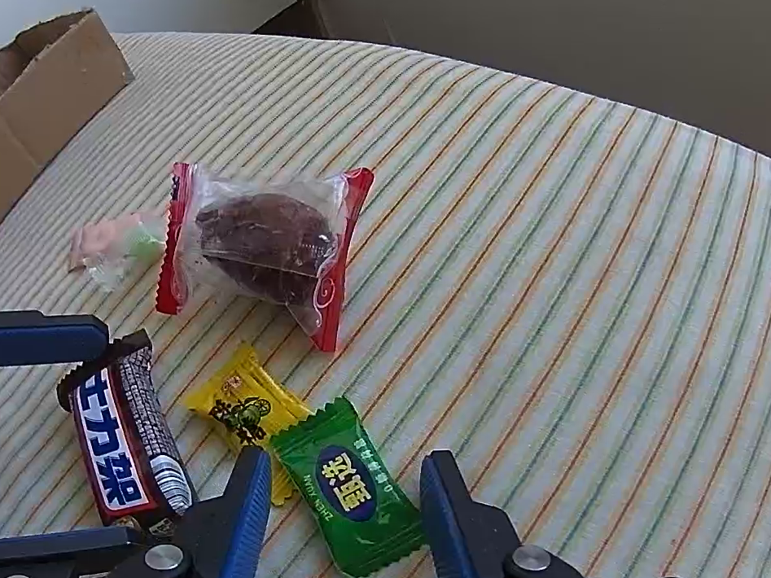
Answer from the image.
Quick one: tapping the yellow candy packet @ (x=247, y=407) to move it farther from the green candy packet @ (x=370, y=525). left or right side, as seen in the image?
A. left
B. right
B
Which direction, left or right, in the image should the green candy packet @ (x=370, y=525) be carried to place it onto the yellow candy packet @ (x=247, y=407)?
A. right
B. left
B
